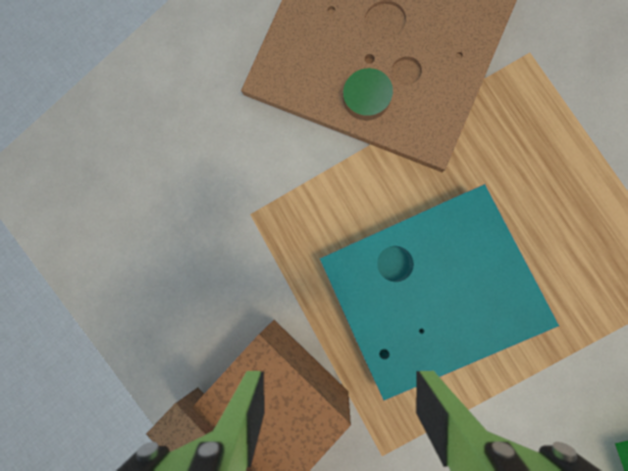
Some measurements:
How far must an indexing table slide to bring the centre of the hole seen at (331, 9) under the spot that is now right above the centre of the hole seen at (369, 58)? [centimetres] Around 6.4 cm.
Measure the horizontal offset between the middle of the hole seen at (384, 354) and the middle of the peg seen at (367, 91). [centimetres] Around 23.1 cm.
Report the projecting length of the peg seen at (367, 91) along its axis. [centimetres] Around 1.0 cm.
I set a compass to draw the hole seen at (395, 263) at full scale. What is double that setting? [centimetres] Around 3.0 cm.
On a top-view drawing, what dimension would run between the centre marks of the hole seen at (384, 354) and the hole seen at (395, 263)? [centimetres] Around 7.5 cm.
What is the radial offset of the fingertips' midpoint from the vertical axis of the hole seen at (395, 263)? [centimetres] Around 6.7 cm.
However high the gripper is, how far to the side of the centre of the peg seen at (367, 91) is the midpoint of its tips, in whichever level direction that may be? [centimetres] Around 20.6 cm.
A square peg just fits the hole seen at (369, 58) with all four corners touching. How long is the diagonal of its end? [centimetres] Around 1.0 cm.
